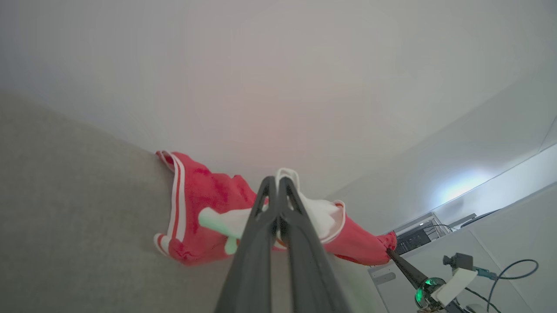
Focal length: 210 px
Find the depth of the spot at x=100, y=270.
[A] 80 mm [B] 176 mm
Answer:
[B] 176 mm
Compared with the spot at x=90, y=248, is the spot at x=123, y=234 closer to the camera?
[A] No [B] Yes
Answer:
[A] No
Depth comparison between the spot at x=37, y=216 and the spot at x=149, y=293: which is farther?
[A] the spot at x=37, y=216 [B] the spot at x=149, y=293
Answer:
[B] the spot at x=149, y=293
